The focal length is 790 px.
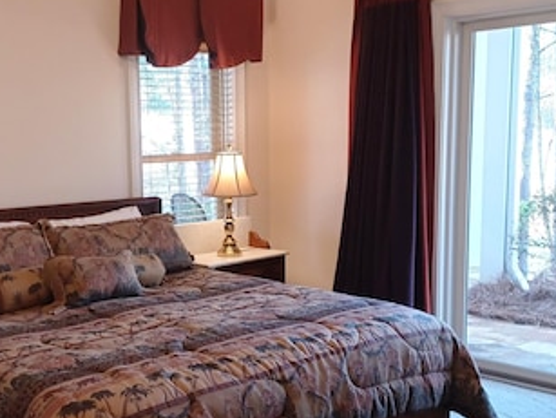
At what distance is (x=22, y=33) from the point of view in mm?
4148

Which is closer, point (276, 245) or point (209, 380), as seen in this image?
point (209, 380)

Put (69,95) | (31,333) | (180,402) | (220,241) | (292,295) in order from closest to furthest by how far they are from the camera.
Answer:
1. (180,402)
2. (31,333)
3. (292,295)
4. (69,95)
5. (220,241)

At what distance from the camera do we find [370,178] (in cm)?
480

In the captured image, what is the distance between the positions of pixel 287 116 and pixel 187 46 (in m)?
0.94

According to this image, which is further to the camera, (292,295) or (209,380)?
(292,295)

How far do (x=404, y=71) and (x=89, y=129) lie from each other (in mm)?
1820

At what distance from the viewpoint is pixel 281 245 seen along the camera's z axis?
5544 millimetres

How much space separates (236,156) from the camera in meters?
4.83

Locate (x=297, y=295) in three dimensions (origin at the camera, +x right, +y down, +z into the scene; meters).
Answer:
(0.08, 0.38, 3.50)

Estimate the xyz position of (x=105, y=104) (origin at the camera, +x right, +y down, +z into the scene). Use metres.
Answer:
(-1.00, -0.61, 4.55)

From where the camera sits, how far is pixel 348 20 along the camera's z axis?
16.4 ft

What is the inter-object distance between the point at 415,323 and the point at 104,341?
1.23m

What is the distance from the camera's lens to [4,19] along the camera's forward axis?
4072 millimetres

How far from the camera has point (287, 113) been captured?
5400 millimetres

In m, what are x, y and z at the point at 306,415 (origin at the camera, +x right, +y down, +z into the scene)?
(0.10, 0.69, 2.65)

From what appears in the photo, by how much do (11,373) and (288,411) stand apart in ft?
2.99

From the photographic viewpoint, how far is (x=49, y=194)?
14.1 ft

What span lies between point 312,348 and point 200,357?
16.9 inches

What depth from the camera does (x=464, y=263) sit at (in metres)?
4.79

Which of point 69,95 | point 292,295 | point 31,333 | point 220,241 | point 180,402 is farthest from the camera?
point 220,241

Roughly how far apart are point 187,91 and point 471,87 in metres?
1.71

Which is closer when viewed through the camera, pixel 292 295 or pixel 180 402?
pixel 180 402
